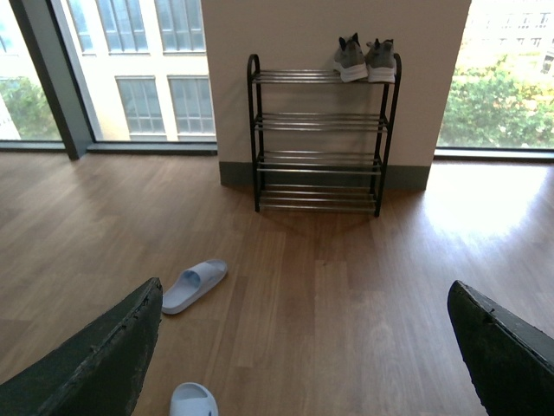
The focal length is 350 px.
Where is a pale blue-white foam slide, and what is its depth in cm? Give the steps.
Position in the image: (195, 282)
Edges: (183, 272), (201, 296)
Span in the image = sqrt((201 - 183)^2 + (296 - 272)^2) = 30 px
True span: about 8.6 cm
Depth = focal length * true span / span in the image = 350 * 8.6 / 30 = 100.3 cm
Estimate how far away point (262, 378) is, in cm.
76.7
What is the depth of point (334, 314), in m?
0.907
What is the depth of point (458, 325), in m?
0.094
